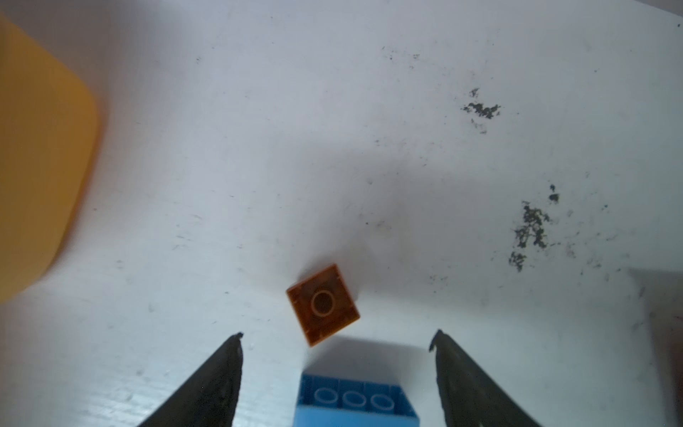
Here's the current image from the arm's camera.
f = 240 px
Using the usual image convention with the origin at the top-left corner, which has a greater row index: the upturned brown lego at pixel 322,303 or the blue lego at pixel 354,402?
Answer:
The blue lego
Suppose the image is mirrored top-to-bottom; is the blue lego at pixel 354,402 then positioned lower in it than the upturned brown lego at pixel 322,303?
Answer:
No
